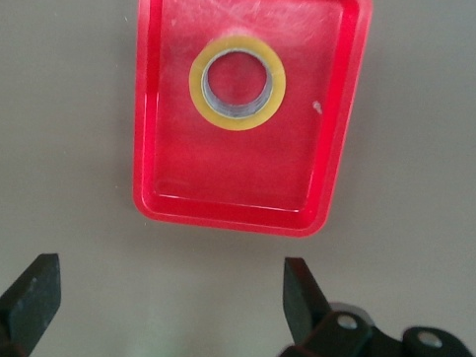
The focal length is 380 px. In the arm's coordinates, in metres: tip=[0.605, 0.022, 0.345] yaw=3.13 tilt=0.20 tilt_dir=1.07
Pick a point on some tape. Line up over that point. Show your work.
Tape: at (237, 83)
Going straight down, the gripper lands at: (213, 100)
Offset right in the image ≈ 0.028 m
Offset up in the image ≈ 0.015 m
Image right, in the arm's axes = (cos(yaw), sin(yaw)) = (cos(3.13), sin(3.13)) = (-1.000, 0.012)
Image up, in the arm's axes = (-sin(yaw), cos(yaw)) = (-0.012, -1.000)
Move = offset right * image right + offset up * image up = 0.028 * (-1.000, 0.012) + 0.015 * (-0.012, -1.000) = (-0.028, -0.015) m
Target = tip + move = (0.605, 0.022) + (-0.028, -0.015) = (0.577, 0.007) m
Length of the move = sqrt((-0.028)^2 + (-0.015)^2) = 0.032 m
Lined up before the move (within 0.02 m)? 0.032 >= 0.02, so no
